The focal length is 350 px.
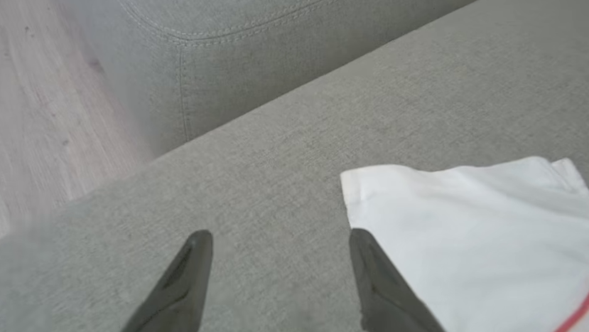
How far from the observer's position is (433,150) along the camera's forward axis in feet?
0.648

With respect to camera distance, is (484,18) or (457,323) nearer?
(457,323)

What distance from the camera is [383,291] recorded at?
3.06 inches

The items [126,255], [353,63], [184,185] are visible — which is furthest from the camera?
[353,63]

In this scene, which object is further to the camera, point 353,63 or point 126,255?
point 353,63

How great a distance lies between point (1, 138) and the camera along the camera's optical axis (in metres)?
0.624

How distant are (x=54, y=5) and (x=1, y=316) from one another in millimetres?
910

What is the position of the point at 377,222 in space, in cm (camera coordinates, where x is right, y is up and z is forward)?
(4.0, -2.8, 16.8)

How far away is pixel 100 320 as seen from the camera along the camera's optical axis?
5.62 inches

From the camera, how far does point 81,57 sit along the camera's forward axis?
0.738 metres

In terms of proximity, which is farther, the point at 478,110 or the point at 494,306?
the point at 478,110

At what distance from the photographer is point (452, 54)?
255 mm

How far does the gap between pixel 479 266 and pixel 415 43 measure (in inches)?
7.14

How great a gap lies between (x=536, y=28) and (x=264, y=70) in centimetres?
21.3

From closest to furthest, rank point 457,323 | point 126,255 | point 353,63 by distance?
point 457,323 < point 126,255 < point 353,63

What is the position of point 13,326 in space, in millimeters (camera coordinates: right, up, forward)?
(-130, -73, 143)

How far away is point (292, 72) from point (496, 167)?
20.8 cm

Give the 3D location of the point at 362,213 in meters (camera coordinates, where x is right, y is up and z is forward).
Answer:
(0.034, -0.024, 0.171)

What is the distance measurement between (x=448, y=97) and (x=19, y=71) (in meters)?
0.841

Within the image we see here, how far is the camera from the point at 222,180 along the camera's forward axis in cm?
19.4

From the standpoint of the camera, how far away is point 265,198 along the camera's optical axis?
0.597 feet

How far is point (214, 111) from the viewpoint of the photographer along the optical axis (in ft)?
1.093

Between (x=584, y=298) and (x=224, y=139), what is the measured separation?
0.201 metres
